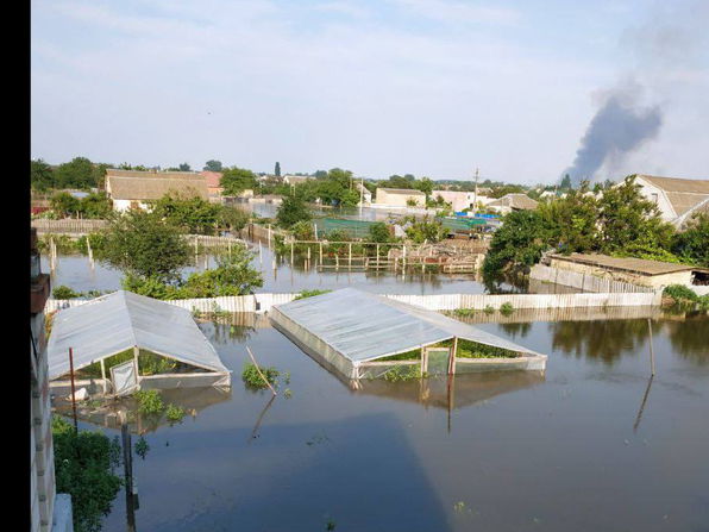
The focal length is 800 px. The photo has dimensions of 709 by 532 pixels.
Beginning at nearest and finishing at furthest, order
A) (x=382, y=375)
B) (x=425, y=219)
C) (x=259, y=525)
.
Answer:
(x=259, y=525), (x=382, y=375), (x=425, y=219)

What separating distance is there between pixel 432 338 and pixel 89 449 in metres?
8.52

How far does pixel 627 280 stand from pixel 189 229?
20846 millimetres

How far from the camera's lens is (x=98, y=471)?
9.57 metres

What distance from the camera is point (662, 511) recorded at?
35.1 feet

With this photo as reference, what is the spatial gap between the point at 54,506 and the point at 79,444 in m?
5.95

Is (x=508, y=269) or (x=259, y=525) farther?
(x=508, y=269)

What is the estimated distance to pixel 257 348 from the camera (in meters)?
19.4

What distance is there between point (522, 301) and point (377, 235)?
14039 mm

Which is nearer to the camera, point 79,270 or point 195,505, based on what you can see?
point 195,505

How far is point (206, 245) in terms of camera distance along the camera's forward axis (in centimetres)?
3850

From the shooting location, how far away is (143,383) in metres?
15.3

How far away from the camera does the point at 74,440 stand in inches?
392

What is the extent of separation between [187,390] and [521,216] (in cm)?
2190

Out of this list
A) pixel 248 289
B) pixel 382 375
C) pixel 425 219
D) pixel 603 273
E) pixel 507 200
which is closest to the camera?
pixel 382 375

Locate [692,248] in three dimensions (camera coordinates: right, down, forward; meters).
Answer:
(14.00, -0.75, 32.73)

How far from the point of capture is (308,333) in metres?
19.6

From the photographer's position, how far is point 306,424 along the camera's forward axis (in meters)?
13.9

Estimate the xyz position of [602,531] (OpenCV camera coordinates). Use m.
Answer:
(3.19, 3.41, 10.03)

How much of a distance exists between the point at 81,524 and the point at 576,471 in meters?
7.14

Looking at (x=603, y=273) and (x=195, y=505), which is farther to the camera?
(x=603, y=273)

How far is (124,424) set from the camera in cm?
1012

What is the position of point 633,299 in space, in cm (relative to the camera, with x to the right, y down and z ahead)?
(951, 113, 2697)
